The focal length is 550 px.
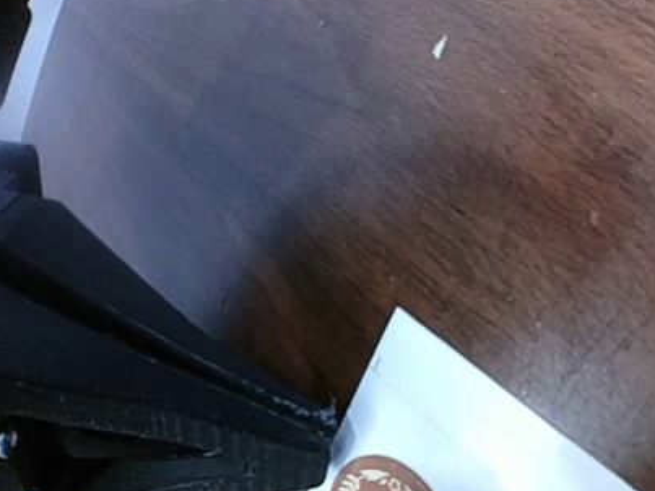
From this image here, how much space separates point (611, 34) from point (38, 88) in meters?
0.412

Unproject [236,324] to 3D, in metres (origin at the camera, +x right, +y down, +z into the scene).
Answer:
(-0.024, 0.020, 0.141)

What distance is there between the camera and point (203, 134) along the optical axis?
16.3 centimetres

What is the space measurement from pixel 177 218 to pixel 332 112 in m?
0.072

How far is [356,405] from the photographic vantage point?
0.108 m

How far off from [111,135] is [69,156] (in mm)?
69

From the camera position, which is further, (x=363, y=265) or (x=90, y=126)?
(x=90, y=126)

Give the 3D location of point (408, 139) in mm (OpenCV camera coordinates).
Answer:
(15, -20, 104)

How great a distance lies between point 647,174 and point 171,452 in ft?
0.329

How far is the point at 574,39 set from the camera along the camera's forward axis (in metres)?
0.079

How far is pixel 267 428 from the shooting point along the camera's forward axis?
0.097 m

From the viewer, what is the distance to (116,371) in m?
0.086

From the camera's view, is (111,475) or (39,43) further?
(39,43)

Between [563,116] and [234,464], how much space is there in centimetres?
8.6

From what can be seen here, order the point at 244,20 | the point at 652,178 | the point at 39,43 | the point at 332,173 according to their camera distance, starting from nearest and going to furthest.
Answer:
the point at 652,178 → the point at 332,173 → the point at 244,20 → the point at 39,43

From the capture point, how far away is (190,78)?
0.175m

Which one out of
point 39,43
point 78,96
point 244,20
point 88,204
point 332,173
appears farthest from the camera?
point 39,43

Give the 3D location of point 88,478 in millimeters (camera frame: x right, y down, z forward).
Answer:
(-53, 50, 105)

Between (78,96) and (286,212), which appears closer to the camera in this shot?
(286,212)

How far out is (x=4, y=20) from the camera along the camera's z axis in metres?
0.073

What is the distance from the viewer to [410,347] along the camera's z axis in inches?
3.92

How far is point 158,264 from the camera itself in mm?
179

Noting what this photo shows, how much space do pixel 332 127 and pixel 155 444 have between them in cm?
7.7
